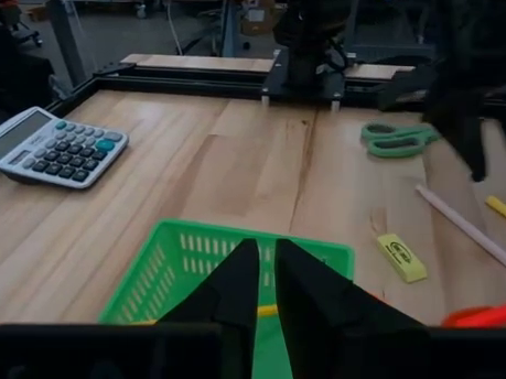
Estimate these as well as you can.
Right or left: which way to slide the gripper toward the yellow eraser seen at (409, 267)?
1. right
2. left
1
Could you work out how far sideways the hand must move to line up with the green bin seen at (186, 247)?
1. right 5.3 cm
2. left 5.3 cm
2
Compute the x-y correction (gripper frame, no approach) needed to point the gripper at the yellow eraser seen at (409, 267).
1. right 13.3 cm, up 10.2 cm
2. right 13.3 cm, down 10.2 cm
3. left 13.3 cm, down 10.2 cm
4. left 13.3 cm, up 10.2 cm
2
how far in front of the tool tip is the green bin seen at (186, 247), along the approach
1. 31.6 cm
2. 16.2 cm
2
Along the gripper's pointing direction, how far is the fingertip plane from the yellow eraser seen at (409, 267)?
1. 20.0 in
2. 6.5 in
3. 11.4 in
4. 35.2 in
2
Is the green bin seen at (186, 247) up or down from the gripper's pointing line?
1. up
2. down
2
